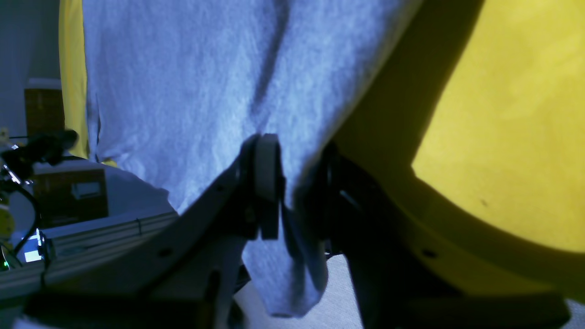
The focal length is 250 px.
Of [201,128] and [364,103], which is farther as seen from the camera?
[201,128]

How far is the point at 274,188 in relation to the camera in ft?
0.296

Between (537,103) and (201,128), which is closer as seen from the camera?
(537,103)

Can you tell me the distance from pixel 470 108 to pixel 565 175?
0.032 meters

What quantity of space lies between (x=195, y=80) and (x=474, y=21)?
17.6 centimetres

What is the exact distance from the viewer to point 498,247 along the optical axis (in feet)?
0.280

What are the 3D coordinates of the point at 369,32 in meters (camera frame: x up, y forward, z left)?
(0.041, 0.077, -0.023)

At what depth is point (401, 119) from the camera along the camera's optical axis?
0.338 feet

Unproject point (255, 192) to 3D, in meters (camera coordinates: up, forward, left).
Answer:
(-0.010, 0.092, 0.014)

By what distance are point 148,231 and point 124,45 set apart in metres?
1.078

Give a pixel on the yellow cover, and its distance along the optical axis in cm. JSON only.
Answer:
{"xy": [512, 136], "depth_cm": 8.0}

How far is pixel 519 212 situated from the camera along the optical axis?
0.265ft

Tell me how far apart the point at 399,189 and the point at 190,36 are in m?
0.195

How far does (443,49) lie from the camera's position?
9.1 centimetres

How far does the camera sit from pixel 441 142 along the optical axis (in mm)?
94

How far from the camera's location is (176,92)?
0.709 feet

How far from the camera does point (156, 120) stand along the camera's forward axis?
25.0cm

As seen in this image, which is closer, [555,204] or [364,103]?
[555,204]
